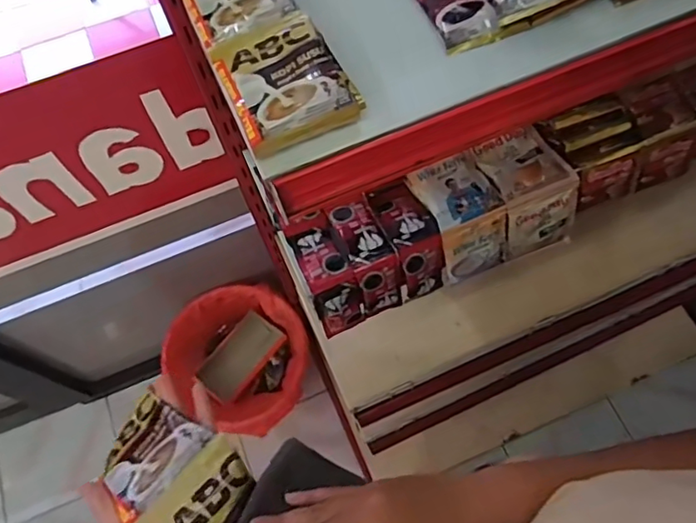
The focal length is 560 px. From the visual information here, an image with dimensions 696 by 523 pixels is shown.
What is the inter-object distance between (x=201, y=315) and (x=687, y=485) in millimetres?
1138

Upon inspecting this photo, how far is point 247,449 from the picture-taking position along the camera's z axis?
1382 mm

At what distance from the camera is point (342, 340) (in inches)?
32.88

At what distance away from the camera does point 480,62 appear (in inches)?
18.75

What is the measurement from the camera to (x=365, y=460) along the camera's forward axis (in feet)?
4.255

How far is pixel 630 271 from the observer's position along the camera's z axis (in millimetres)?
1196

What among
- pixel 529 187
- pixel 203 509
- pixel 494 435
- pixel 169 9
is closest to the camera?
pixel 203 509

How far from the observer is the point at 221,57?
1.465ft

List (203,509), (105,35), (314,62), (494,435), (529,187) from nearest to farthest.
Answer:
(203,509) → (314,62) → (529,187) → (494,435) → (105,35)

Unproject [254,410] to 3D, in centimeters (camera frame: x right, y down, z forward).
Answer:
(-21.4, 34.0, 128.2)

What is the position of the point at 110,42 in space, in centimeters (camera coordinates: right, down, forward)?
(-90.0, -83.0, 212.2)

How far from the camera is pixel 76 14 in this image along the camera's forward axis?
2.244 m

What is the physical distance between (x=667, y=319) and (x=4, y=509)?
1710mm

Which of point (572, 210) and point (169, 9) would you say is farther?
point (572, 210)

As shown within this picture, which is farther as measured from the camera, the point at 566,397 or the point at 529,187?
the point at 566,397

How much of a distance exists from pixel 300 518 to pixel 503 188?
429 millimetres

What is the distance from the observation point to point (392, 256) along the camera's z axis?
0.626m

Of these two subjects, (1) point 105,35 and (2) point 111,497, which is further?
(1) point 105,35

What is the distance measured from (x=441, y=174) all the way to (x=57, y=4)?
7.442 ft

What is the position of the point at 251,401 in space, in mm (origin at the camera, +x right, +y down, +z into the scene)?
(-224, 323, 1292)

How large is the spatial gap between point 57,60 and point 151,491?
2101 mm

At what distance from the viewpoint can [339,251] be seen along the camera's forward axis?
0.639 metres

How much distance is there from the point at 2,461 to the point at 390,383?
3.831 ft
